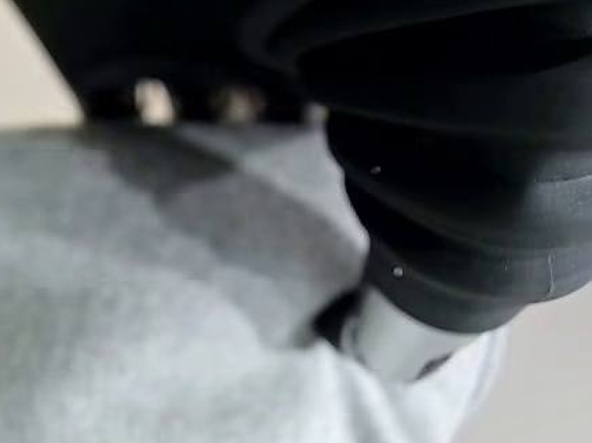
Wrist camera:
Query: distance camera point <566, 139>
A: 1.43m
B: 0.68m
C: 0.15m
D: 0.32m
Result: C
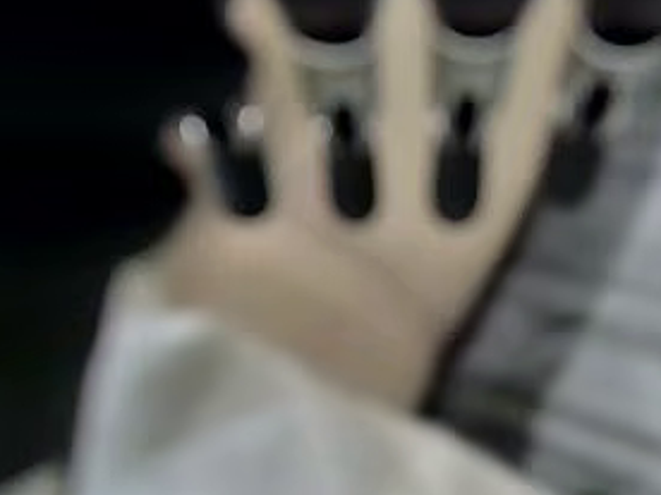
Query: distance camera point <556, 190>
A: 0.07m
B: 0.14m
Result: B
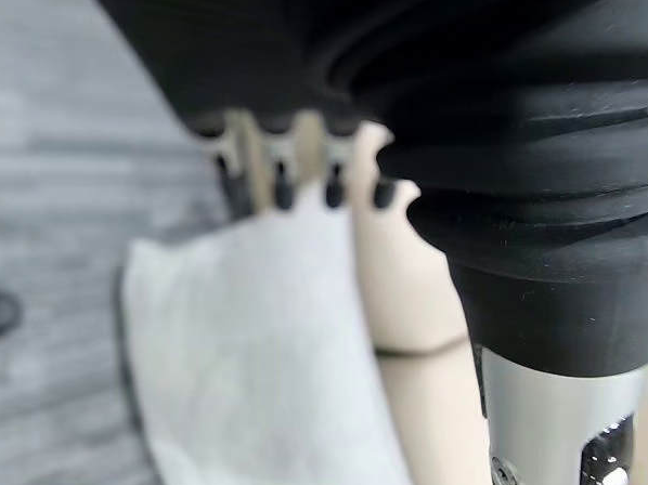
Query: distance camera point <597, 398>
A: 0.07m
B: 0.05m
C: 0.11m
Result: A
